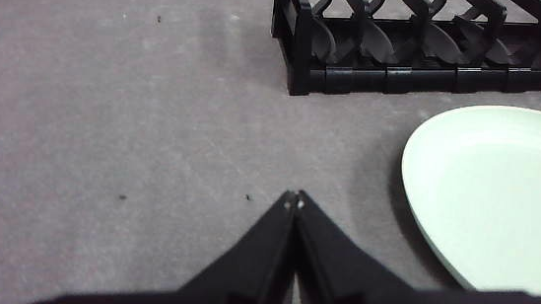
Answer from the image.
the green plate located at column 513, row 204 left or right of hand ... Right
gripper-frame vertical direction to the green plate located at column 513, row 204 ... Down
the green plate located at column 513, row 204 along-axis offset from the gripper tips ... 0.137 meters
